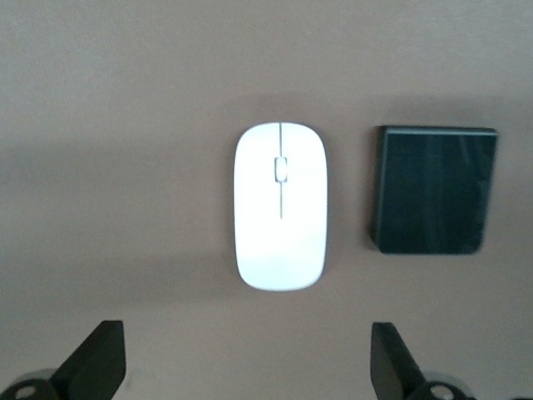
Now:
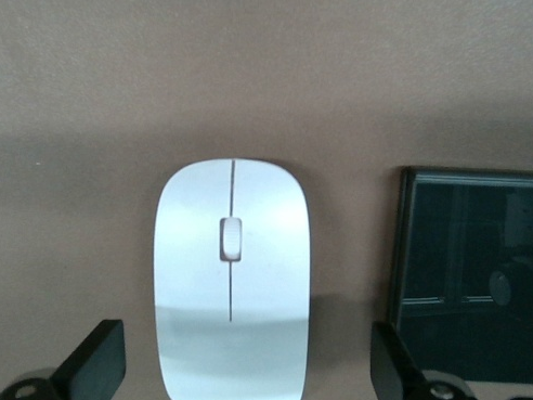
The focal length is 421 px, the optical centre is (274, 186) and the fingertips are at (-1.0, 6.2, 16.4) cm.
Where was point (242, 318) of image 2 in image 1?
[288, 217]
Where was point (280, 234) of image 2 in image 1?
[309, 166]
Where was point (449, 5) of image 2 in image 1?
[403, 29]
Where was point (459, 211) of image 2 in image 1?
[413, 150]
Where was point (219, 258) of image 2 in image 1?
[274, 181]
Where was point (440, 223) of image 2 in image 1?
[402, 158]
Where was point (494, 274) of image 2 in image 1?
[434, 187]
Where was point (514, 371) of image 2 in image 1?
[446, 246]
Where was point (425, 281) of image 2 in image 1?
[394, 193]
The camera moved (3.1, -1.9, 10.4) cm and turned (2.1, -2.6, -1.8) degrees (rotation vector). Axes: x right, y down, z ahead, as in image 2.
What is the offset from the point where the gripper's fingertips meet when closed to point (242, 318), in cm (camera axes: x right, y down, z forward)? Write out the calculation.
In image 1: (288, 217)
Lens distortion: small
Corrected for the turn = (288, 217) rotated by (-2.1, 2.6, 1.8) degrees = (306, 233)
Parallax in y = 233 − 318 = -85 px
Pixels from centre = 233 − 186 = 47 px
Depth = (focal length × move down − pixels from centre × move ahead) ÷ parallax = (421 × (-1.9) − 47 × 10.4) ÷ (-85) = (-799.9 − 488.8) ÷ (-85) = -1288.7 ÷ (-85) = 15.2 cm
Right of the camera = (x − centre x) × depth ÷ focal length = (242 − 274) × 15.2 ÷ 421 = -1.2 cm
Down from the camera = (y − centre y) × depth ÷ focal length = (318 − 186) × 15.2 ÷ 421 = 4.8 cm
Offset = (right, down, depth) − fingertips = (-1.2, 4.8, 15.2) − (-1.0, 6.2, 16.4) = (-0.2, -1.4, -1.2) cm
Between the fingers? maybe
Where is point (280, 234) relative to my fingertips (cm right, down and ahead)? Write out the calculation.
In image 1: (309, 166)
Lens distortion: small
Corrected for the turn = (309, 166) rotated by (-2.1, 2.6, 1.8) degrees = (329, 183)
Parallax in y = 183 − 234 = -51 px
Pixels from centre = 183 − 186 = -3 px
Depth = (focal length × move down − pixels from centre × move ahead) ÷ parallax = (421 × (-1.9) − (-3) × 10.4) ÷ (-51) = (-799.9 − (-31.2)) ÷ (-51) = -768.7 ÷ (-51) = 15.1 cm
Right of the camera = (x − centre x) × depth ÷ focal length = (280 − 274) × 15.1 ÷ 421 = 0.2 cm
Down from the camera = (y − centre y) × depth ÷ focal length = (234 − 186) × 15.1 ÷ 421 = 1.7 cm
Offset = (right, down, depth) − fingertips = (0.2, 1.7, 15.1) − (-1.0, 6.2, 16.4) = (1.2, -4.5, -1.3) cm
Between the fingers? no
